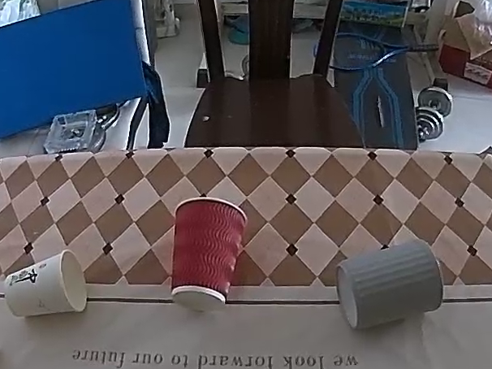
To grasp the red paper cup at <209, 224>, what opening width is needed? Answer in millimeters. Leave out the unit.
73
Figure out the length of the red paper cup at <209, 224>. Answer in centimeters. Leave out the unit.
12.7
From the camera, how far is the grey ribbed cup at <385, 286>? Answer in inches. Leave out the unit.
20.6
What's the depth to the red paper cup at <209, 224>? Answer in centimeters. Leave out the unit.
55.7
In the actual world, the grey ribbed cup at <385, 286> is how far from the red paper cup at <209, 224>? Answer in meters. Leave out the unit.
0.208
